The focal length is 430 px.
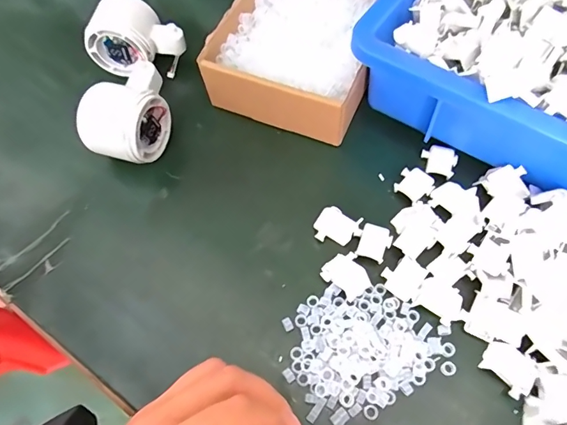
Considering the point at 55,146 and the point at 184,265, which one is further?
the point at 55,146

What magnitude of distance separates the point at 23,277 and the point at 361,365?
252 millimetres

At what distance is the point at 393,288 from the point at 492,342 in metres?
0.076

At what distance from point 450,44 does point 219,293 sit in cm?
26.5

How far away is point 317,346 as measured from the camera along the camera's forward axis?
291 mm

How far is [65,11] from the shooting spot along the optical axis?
0.520 meters

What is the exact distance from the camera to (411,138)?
374mm

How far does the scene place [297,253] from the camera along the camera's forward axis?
1.085 feet

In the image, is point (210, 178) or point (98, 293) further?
point (210, 178)

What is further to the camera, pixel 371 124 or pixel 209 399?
pixel 371 124

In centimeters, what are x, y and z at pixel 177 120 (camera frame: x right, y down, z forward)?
(-9.9, -8.6, 41.0)

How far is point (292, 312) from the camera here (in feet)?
1.003

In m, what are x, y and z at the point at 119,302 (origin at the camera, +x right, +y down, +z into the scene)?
(-0.119, 0.065, 0.320)

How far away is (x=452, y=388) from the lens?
0.278 metres

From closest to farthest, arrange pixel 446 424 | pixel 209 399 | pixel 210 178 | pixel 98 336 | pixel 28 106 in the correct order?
pixel 209 399 < pixel 446 424 < pixel 98 336 < pixel 210 178 < pixel 28 106

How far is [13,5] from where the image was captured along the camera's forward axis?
0.526 metres

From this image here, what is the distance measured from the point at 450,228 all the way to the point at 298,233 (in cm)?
11.7

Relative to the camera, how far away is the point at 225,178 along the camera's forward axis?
37.0cm

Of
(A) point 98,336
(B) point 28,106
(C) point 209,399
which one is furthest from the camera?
(B) point 28,106

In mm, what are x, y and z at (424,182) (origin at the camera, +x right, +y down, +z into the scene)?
(117, -25, 348)

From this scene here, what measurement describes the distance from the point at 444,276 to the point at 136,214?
0.245 metres

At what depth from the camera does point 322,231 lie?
0.336 m

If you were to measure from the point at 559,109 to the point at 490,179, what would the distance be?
0.072 m
